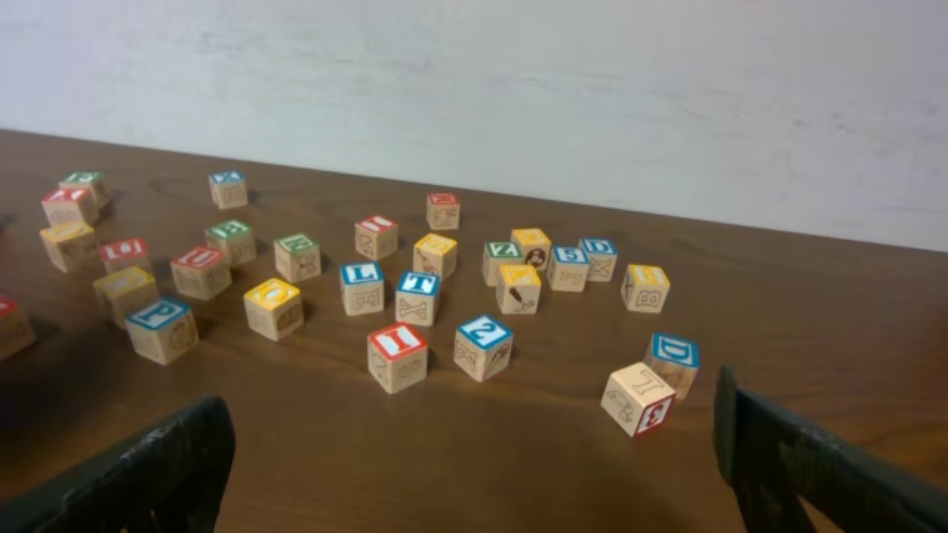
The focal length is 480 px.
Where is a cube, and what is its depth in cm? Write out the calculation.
Location: (640, 394)
Edges: (612, 373), (662, 422)
Size in the image = sqrt((662 - 612)**2 + (422 - 373)**2) = 70 px
Actual size ~ 4.4 cm
Distance from the camera = focal length * actual size / size in the image = 480 * 4.4 / 70 = 30.2 cm
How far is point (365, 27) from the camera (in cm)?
54.5
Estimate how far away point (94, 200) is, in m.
0.476
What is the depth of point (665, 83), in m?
0.534
